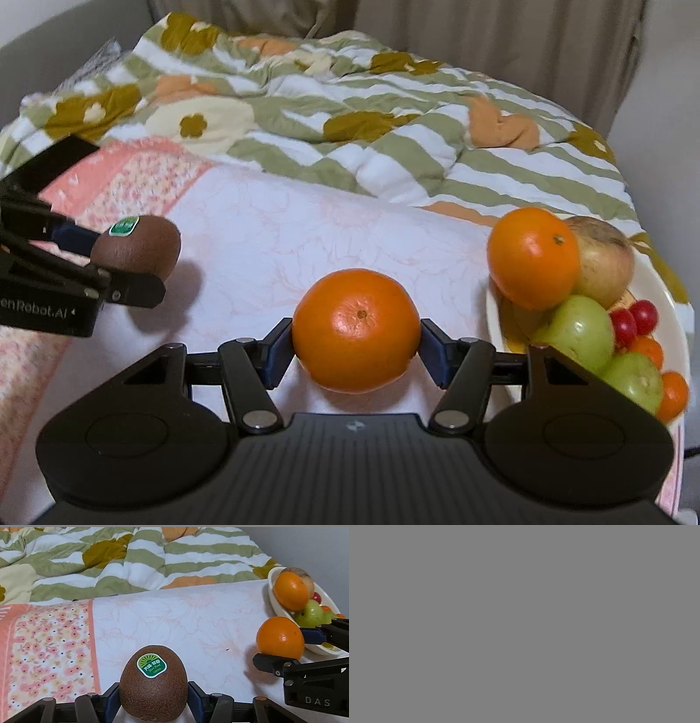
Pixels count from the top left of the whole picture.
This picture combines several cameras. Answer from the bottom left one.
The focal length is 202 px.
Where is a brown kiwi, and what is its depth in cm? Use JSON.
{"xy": [153, 693], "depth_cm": 12.9}
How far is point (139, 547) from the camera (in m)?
0.58
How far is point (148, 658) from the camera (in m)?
0.14
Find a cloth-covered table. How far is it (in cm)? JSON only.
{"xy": [183, 621], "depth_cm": 25.4}
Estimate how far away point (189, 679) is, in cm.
21.1
